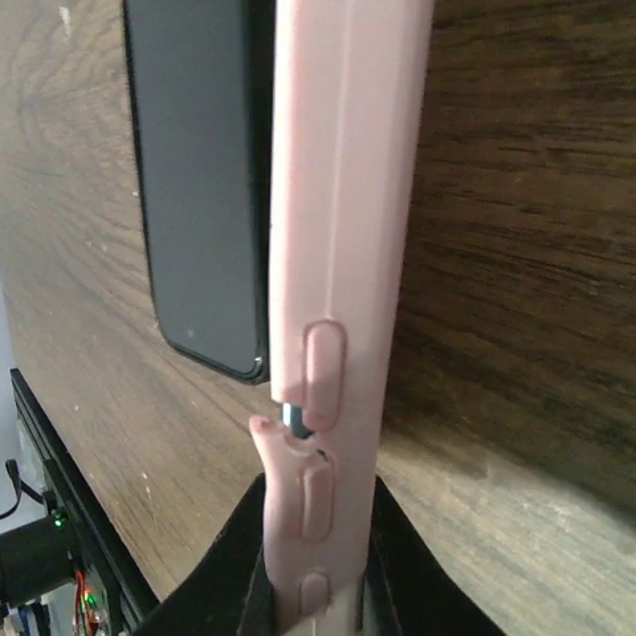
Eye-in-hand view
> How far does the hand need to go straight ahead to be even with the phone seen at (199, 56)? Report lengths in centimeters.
8.9cm ahead.
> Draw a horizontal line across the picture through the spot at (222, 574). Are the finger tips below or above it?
The finger tips appear above the spot at (222, 574) in the picture.
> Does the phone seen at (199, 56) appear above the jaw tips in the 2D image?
Yes.
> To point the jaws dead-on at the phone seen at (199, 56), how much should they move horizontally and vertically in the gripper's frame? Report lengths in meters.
It's 0.034m to the left and 0.077m up in the gripper's frame.
